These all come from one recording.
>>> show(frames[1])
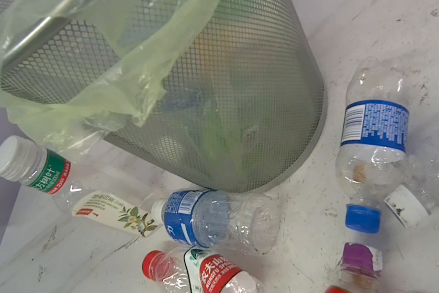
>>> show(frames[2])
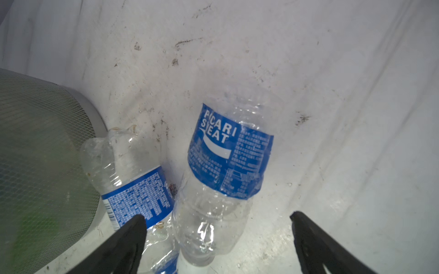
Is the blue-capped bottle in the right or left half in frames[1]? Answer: right
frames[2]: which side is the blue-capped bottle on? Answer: left
